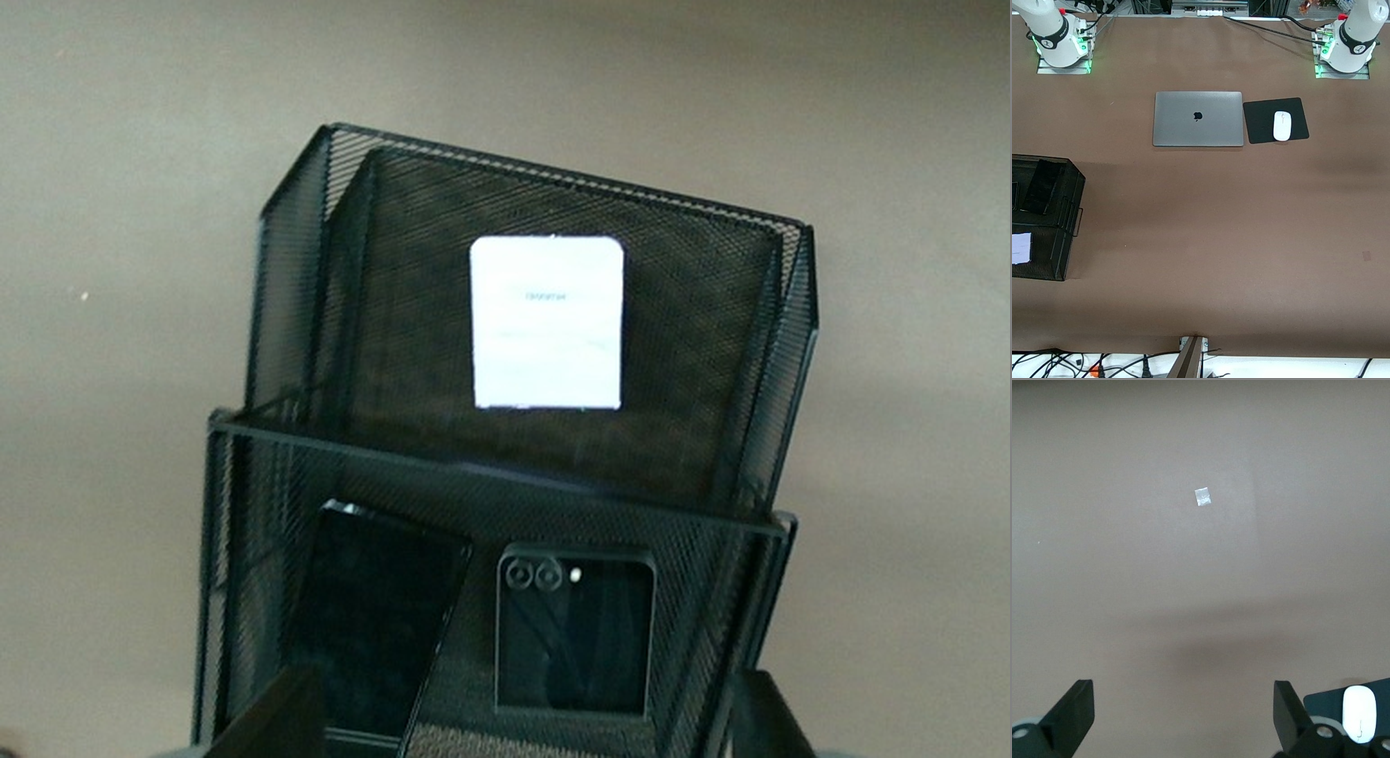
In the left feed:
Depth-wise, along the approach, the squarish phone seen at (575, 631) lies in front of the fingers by 147 millimeters.
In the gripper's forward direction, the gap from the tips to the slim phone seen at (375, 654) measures 155 millimeters.
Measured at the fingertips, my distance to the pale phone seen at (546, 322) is 207 millimeters.
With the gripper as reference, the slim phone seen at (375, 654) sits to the left.
